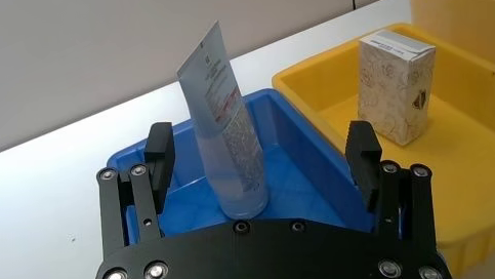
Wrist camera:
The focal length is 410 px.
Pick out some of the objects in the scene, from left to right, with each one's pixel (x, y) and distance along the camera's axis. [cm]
clear plastic tube: [231, 152]; 28.7 cm
blue plastic tray: [306, 177]; 37.3 cm
small patterned box: [396, 70]; 34.8 cm

